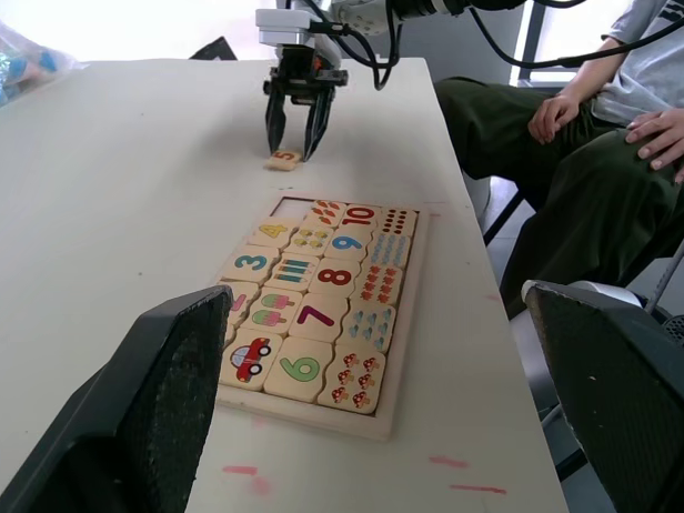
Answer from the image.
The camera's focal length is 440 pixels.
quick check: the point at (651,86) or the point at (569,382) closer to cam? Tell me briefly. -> Closer: the point at (569,382)
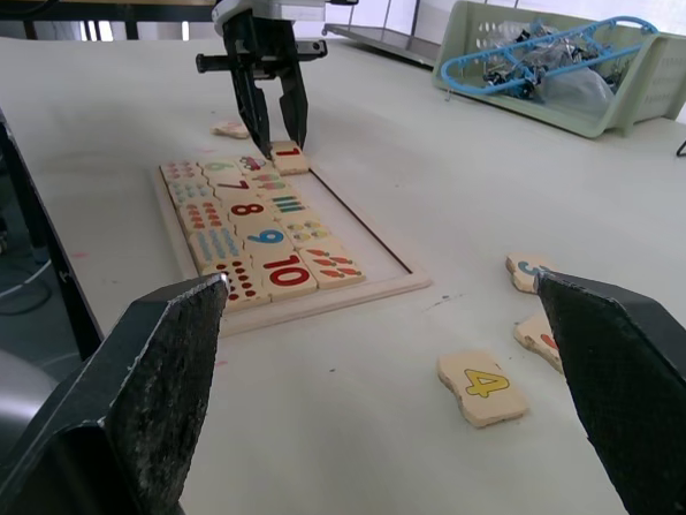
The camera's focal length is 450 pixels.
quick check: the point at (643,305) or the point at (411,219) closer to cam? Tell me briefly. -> Closer: the point at (643,305)
